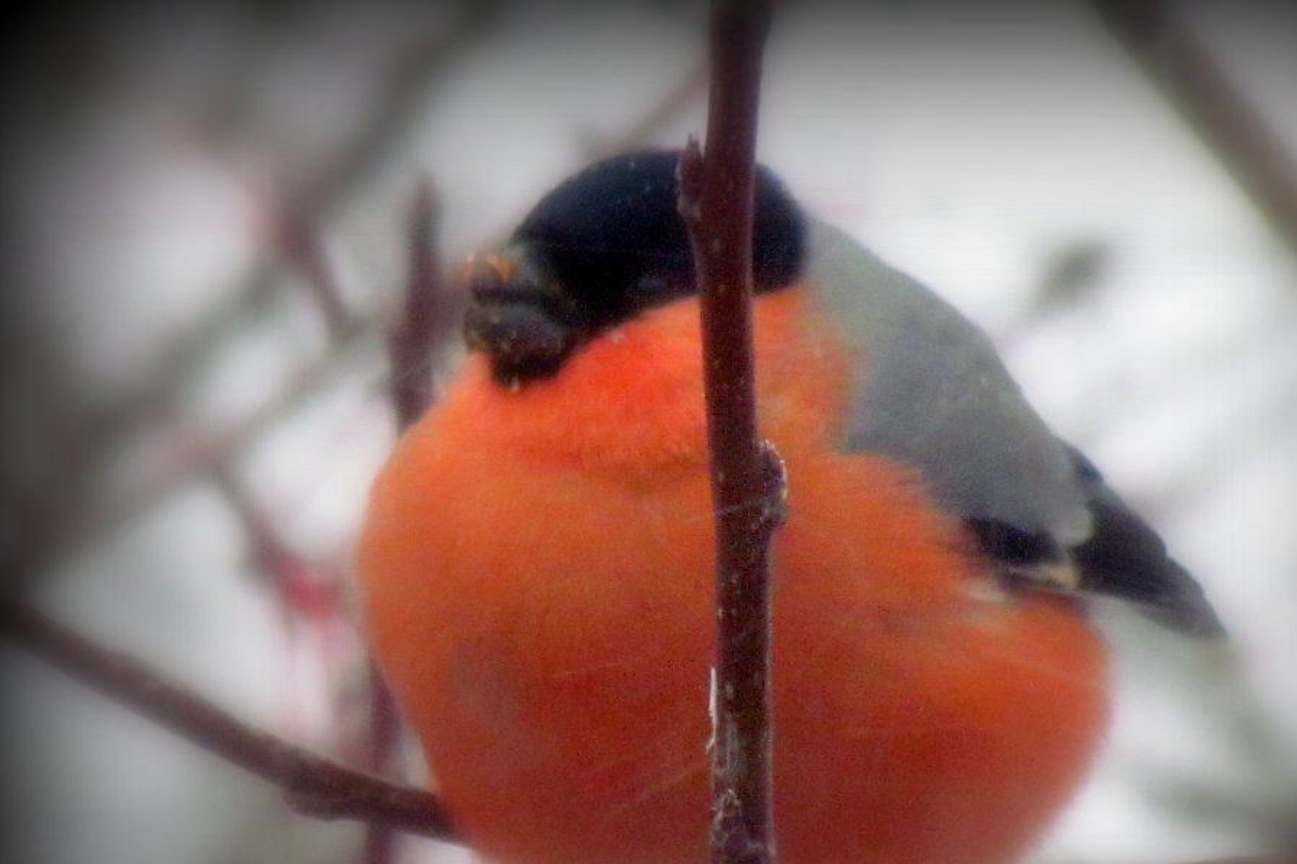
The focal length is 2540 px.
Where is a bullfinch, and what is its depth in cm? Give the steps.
Position in the image: (624, 559)
Opposite edges: (418, 424), (1104, 726)
Size in the image = sqrt((1104 - 418)**2 + (726 - 424)**2) = 750 px
True size ~ 7.9 cm
Distance from the camera = focal length * true size / size in the image = 2540 * 7.9 / 750 = 26.8 cm
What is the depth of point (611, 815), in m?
0.264
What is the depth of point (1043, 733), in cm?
28.5
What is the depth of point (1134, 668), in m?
0.309
